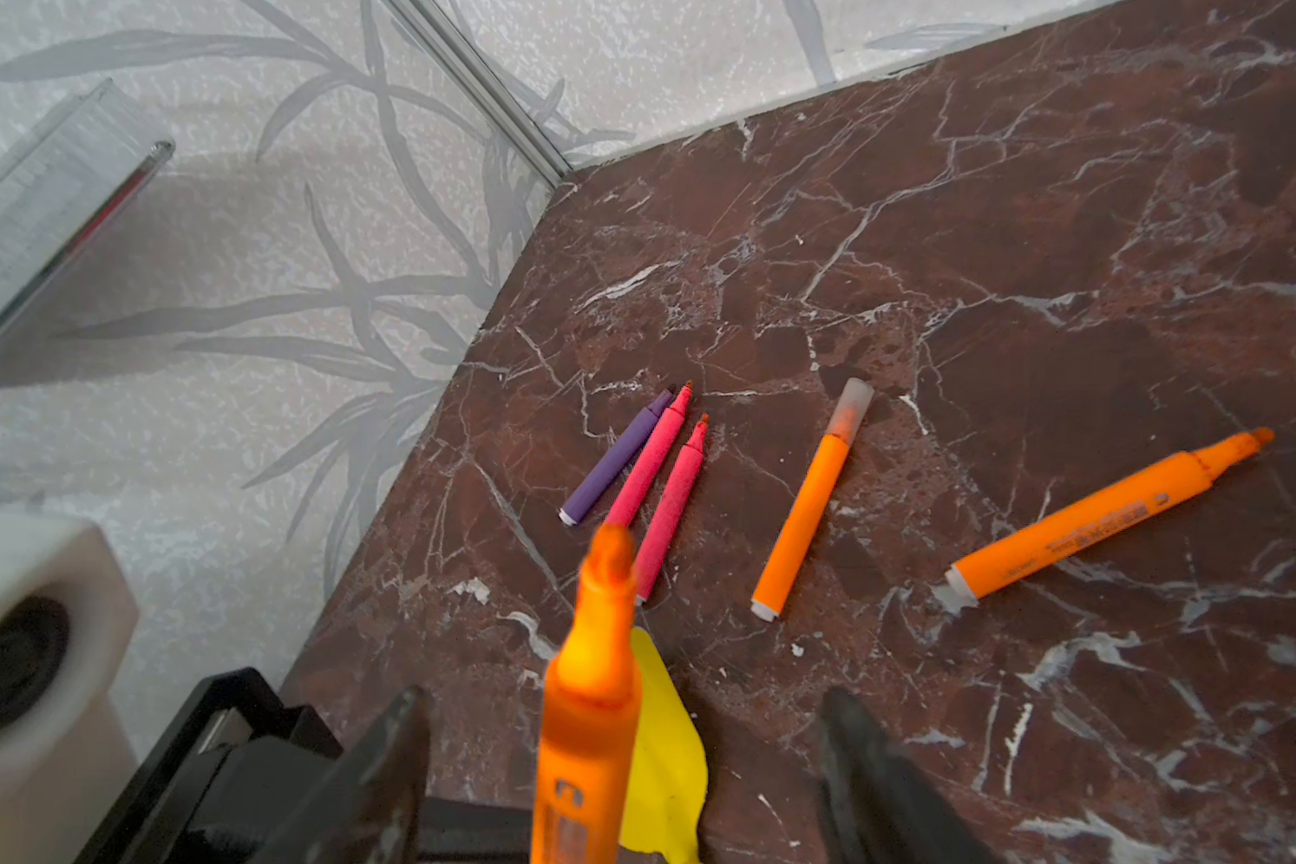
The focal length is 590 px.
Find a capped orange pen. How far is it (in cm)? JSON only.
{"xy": [804, 511], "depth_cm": 31.1}
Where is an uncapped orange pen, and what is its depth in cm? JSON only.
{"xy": [1102, 515], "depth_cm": 23.3}
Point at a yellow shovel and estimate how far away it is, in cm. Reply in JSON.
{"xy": [665, 745], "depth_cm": 29.6}
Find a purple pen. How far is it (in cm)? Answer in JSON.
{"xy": [616, 453], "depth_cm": 42.5}
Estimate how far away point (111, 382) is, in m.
0.528
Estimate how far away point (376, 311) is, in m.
0.682
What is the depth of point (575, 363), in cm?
53.8
